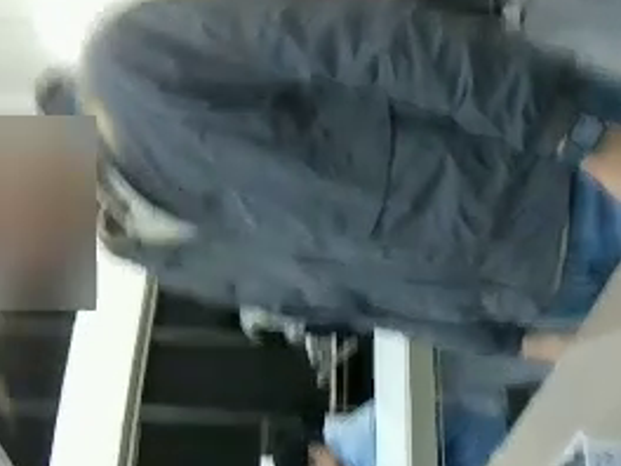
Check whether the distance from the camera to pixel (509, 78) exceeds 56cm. Yes.
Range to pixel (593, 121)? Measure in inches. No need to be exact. 33
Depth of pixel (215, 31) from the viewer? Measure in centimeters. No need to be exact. 88
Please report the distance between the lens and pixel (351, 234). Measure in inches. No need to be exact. 37
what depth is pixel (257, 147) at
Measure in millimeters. 905
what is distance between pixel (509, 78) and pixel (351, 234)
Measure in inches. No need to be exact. 10
